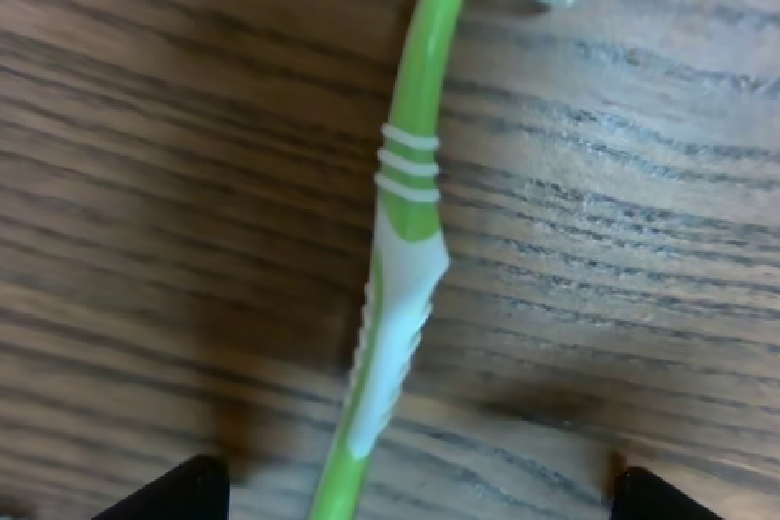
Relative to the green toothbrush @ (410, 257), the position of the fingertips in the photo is lower.
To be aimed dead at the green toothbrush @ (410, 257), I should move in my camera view up.
